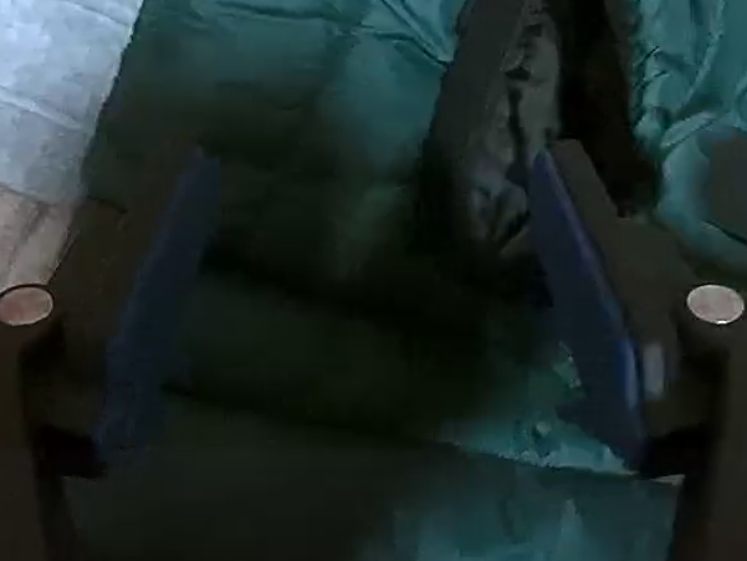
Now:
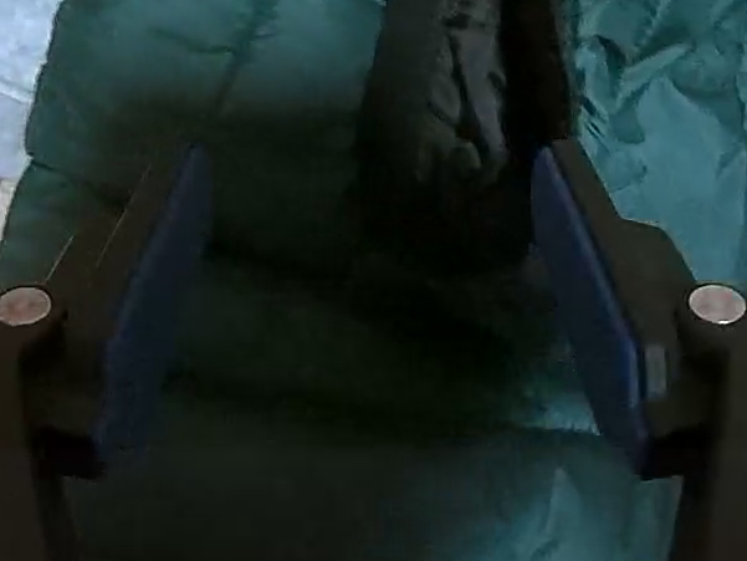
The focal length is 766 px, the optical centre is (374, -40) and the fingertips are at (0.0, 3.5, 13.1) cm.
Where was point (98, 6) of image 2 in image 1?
[173, 54]
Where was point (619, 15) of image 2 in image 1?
[673, 86]
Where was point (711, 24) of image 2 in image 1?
[738, 93]
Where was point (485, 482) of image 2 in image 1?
[492, 495]
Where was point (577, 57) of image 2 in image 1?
[640, 125]
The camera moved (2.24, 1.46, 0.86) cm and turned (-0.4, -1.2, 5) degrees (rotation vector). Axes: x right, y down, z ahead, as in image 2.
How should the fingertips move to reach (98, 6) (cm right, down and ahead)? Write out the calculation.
Same point in image 1: (173, 54)
Lens distortion: small
With the camera's turn undone = (173, 54) rotated by (0.4, 1.2, -5) degrees = (199, 64)
Parallax in x = 199 - 98 = 101 px
Pixels from centre = 199 - 374 = -175 px
Depth = (focal length × move right - pixels from centre × move ahead) / parallax = (766 × 2.24 - (-175) × 0.86) / 101 = (1715.84 - (-150.5)) / 101 = 1866.34 / 101 = 18.5 cm
Right of the camera ≈ -7.0 cm
Down from the camera ≈ 1.2 cm
Offset = (right, down, depth) - fingertips = (-7.0, 1.2, 18.5) - (0.0, 3.5, 13.1) = (-7.0, -2.3, 5.4) cm
Between the fingers? no
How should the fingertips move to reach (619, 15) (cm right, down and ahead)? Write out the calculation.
Same point in image 1: (673, 86)
Lens distortion: too large to triangulate
Estimated depth ≈ 18.8 cm
Right of the camera ≈ 6.3 cm
Down from the camera ≈ 1.4 cm
Offset = (right, down, depth) - fingertips = (6.3, 1.4, 18.8) - (0.0, 3.5, 13.1) = (6.3, -2.1, 5.7) cm
Between the fingers? no
